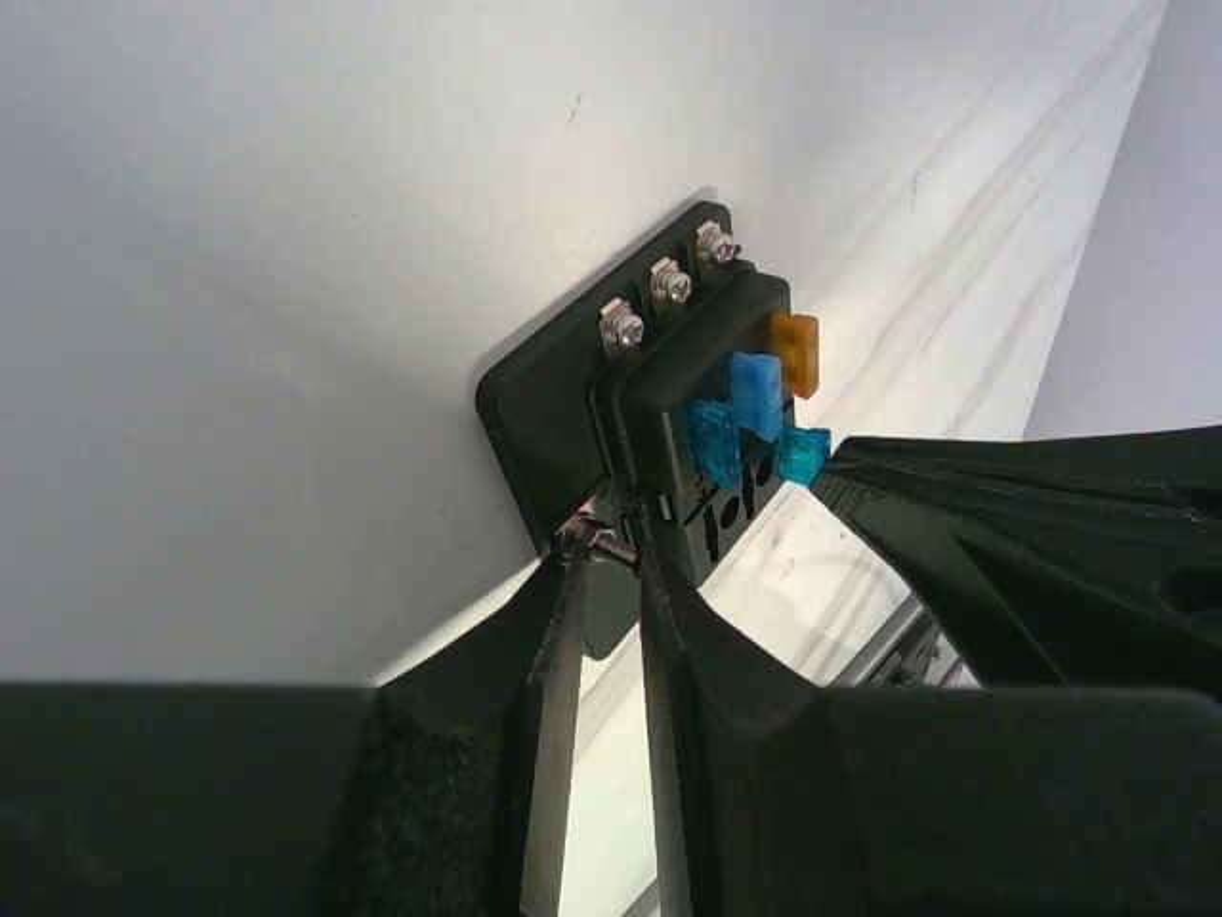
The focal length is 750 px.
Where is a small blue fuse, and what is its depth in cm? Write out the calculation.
Location: (804, 453)
Endpoints: (780, 454), (827, 459)
Apparent size = √((827 - 780)² + (459 - 454)²) = 47 px
Real size ≈ 1.1 cm
Depth = focal length × real size / apparent size = 750 × 1.1 / 47 = 17.6 cm
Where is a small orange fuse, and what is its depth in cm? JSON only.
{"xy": [795, 333], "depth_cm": 15.3}
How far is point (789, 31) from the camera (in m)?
0.16
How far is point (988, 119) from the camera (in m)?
0.28
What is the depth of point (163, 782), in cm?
3.1
